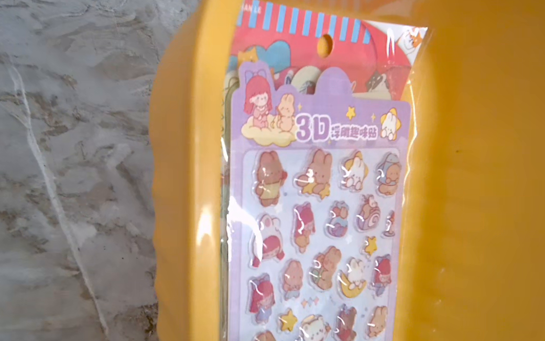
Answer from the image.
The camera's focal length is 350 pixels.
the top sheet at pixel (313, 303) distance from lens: 5.7in
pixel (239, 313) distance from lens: 4.8in
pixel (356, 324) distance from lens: 6.3in
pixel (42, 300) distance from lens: 7.3in
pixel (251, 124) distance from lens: 4.9in
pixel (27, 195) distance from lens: 8.1in
